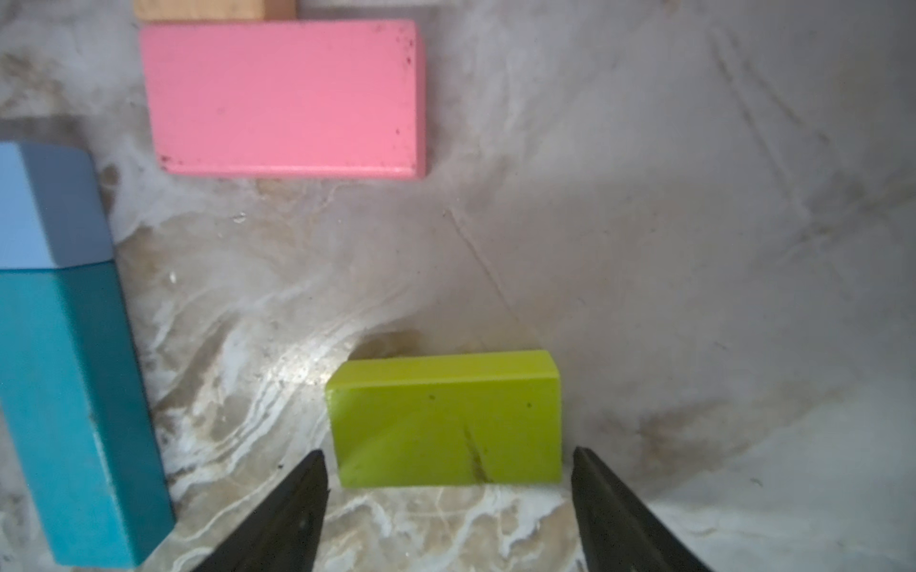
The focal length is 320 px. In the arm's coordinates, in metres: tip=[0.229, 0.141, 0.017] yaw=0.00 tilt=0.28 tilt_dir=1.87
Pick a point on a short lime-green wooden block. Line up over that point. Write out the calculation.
Short lime-green wooden block: pixel (446, 420)
Spot straight below the gripper: (453, 467)
Gap right in the picture ≈ -0.001 m
Gap up in the picture ≈ 0.021 m
Picture right, in the arm's axes = (cos(yaw), sin(yaw)) = (cos(0.00), sin(0.00)) = (1.000, 0.000)
Picture up, in the arm's axes = (-sin(yaw), cos(yaw)) = (0.000, 1.000)
Move = gap right × picture right + gap up × picture up = -0.001 × (1.000, 0.000) + 0.021 × (0.000, 1.000) = (-0.001, 0.021) m
New position = tip + move = (0.229, 0.141) + (-0.001, 0.021) = (0.228, 0.162) m
Distance to move = √((-0.001)² + 0.021²) = 0.021 m
Lined up before moving (within 0.02 m)? 0.021 ≥ 0.02, so no
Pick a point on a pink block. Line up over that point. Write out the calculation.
Pink block: pixel (275, 98)
Spot straight below the gripper: (453, 467)
Gap right in the picture ≈ -0.040 m
Gap up in the picture ≈ 0.092 m
Picture right, in the arm's axes = (cos(yaw), sin(yaw)) = (cos(0.00), sin(0.00)) = (1.000, 0.000)
Picture up, in the arm's axes = (-sin(yaw), cos(yaw)) = (0.000, 1.000)
Move = gap right × picture right + gap up × picture up = -0.040 × (1.000, 0.000) + 0.092 × (0.000, 1.000) = (-0.040, 0.092) m
New position = tip + move = (0.229, 0.141) + (-0.040, 0.092) = (0.189, 0.233) m
Distance to move = √((-0.040)² + 0.092²) = 0.100 m
Lined up before moving (within 0.02 m)? 0.100 ≥ 0.02, so no
